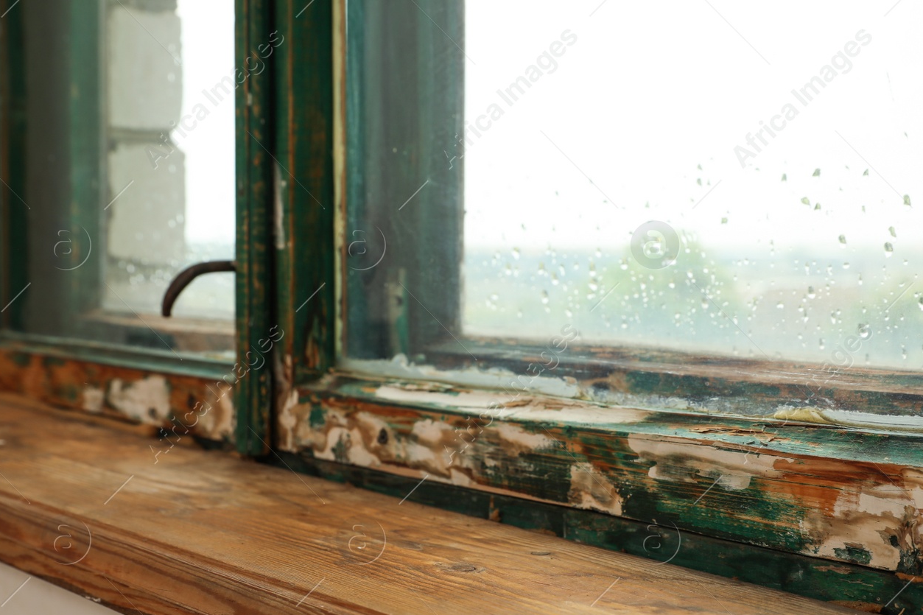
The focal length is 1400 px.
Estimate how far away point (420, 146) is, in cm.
121.9
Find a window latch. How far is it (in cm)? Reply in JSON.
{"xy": [189, 279], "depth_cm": 135.1}
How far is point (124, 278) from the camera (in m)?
1.65
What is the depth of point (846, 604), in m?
0.93
